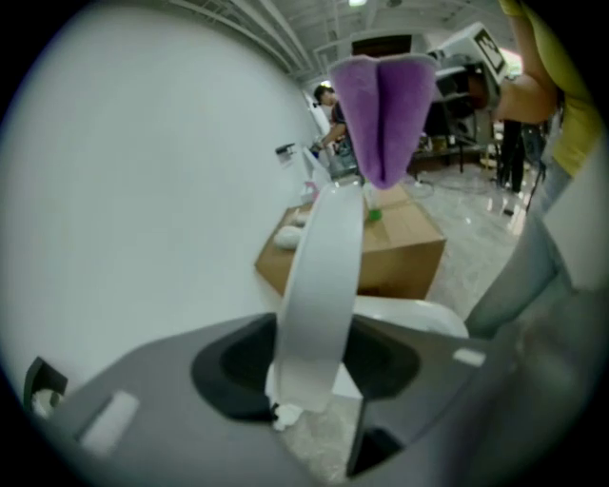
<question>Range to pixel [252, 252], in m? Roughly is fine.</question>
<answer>around 0.68 m</answer>
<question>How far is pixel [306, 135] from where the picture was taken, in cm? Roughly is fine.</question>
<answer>around 194 cm</answer>
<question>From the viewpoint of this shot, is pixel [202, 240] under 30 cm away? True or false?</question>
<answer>false</answer>
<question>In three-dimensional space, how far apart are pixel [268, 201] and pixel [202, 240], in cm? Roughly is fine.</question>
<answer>around 50 cm</answer>
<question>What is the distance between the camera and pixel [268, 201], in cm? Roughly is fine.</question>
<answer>around 86 cm</answer>
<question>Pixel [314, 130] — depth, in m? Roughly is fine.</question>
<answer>around 2.49 m</answer>
